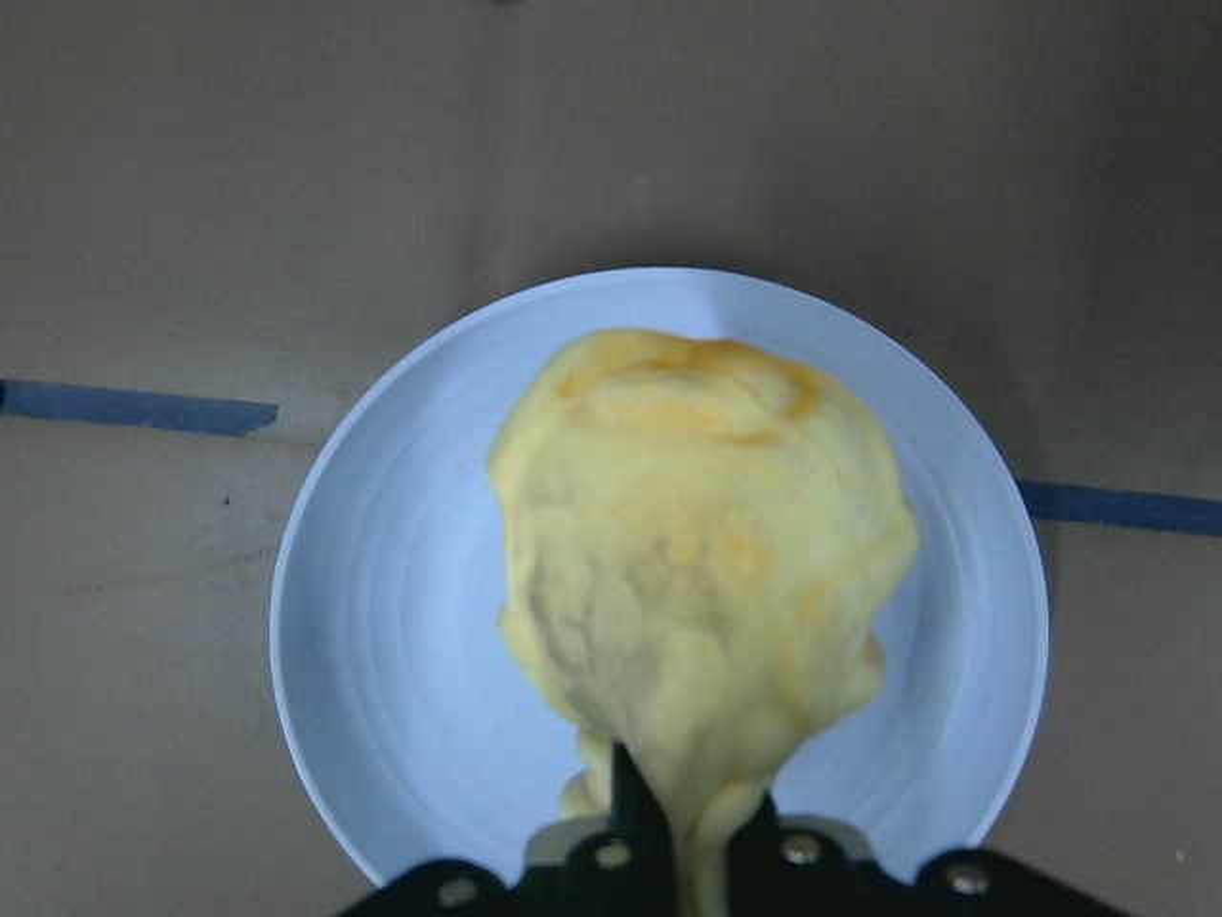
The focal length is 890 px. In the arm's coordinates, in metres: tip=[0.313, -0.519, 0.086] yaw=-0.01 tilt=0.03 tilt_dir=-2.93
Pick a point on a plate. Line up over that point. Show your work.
Plate: pixel (430, 753)
Going straight down, the gripper lands at: (680, 778)
Gap right in the picture ≈ -0.068 m
Gap up in the picture ≈ -0.036 m (measured parallel to the ground, though from here the point appears above the landing spot)
Picture right, in the arm's axes = (cos(yaw), sin(yaw)) = (cos(-0.01), sin(-0.01)) = (1.000, -0.010)
Picture up, in the arm's axes = (-sin(yaw), cos(yaw)) = (0.010, 1.000)
Move = gap right × picture right + gap up × picture up = -0.068 × (1.000, -0.010) + (-0.036) × (0.010, 1.000) = (-0.068, -0.035) m
New position = tip + move = (0.313, -0.519) + (-0.068, -0.035) = (0.245, -0.554) m
Distance to move = √((-0.068)² + (-0.035)²) = 0.076 m
Lined up before moving (within 0.02 m)? 0.076 ≥ 0.02, so no
